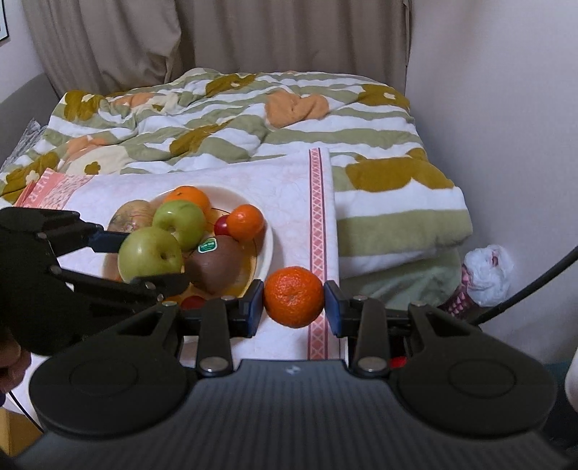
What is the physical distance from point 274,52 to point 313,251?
4.304ft

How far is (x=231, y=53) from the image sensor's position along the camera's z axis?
123.0 centimetres

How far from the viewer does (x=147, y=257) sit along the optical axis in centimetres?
17.5

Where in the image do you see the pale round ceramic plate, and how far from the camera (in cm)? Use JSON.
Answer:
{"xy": [266, 250], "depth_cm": 25.9}

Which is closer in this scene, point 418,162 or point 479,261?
point 418,162

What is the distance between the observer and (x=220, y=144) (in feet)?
2.280

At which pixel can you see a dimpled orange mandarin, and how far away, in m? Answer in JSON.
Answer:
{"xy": [293, 297], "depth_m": 0.130}

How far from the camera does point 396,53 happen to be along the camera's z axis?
1051 millimetres

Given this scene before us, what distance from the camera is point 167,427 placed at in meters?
0.035

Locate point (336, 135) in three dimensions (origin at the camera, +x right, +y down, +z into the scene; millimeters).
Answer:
(134, -258, 774)

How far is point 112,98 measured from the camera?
0.990 metres

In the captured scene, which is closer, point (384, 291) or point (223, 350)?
point (223, 350)

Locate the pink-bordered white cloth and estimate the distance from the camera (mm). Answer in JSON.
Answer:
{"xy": [316, 203], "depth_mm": 335}

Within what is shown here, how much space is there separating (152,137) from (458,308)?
3.630 feet

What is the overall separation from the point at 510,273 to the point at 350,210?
18.04 inches

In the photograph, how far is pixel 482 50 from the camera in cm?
50.1

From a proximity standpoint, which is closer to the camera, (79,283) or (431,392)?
(431,392)

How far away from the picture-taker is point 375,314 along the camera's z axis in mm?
86

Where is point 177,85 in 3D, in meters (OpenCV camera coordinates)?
(-0.551, -0.662, 1.103)

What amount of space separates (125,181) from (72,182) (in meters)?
0.192
